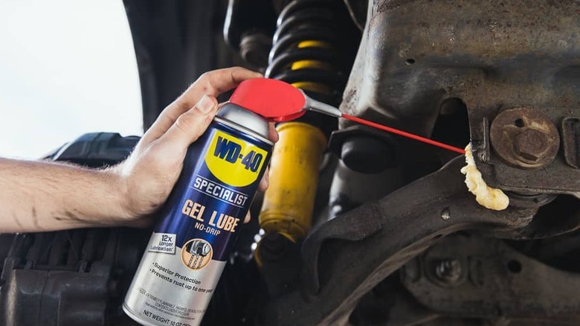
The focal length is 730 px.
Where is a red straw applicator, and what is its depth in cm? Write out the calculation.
Pixel: (297, 105)
Edge pixels: (236, 89), (464, 152)
Apparent size = √((464 - 236)² + (152 - 89)²) = 237 px
True size ≈ 17.3 cm
Depth = focal length · true size / apparent size = 730 · 17.3 / 237 = 53.3 cm
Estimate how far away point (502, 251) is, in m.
0.650
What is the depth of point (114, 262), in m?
0.555
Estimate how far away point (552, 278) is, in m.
0.638
